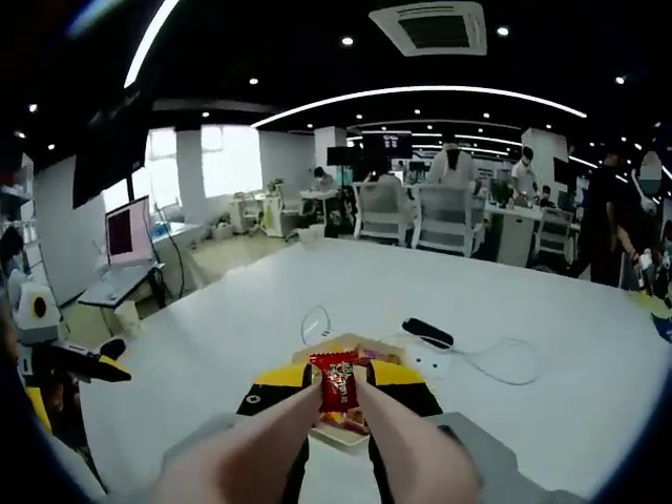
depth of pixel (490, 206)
~227.3 cm
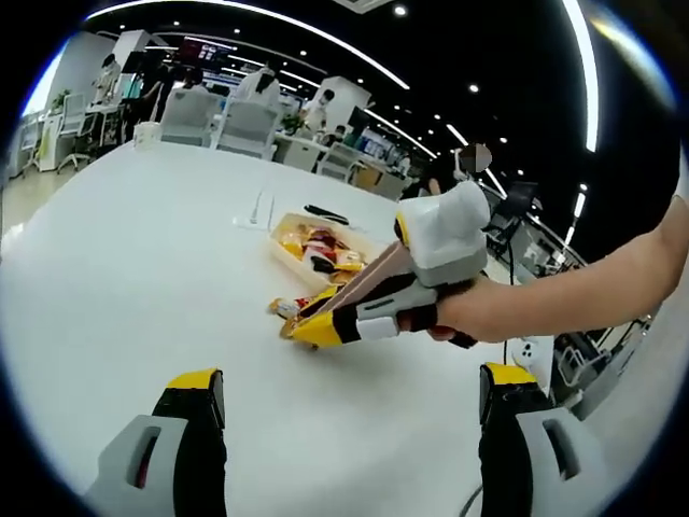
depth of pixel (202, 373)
~8.3 cm
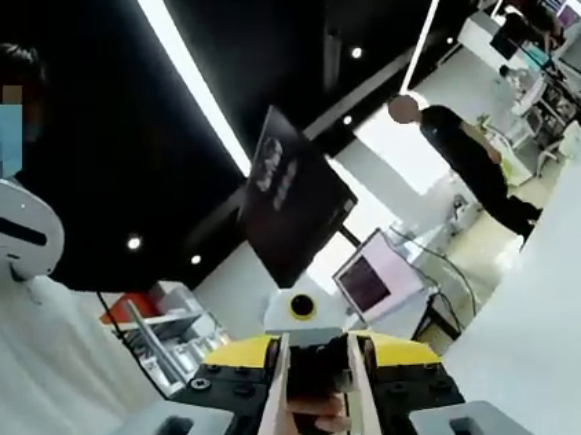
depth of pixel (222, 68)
~244.7 cm
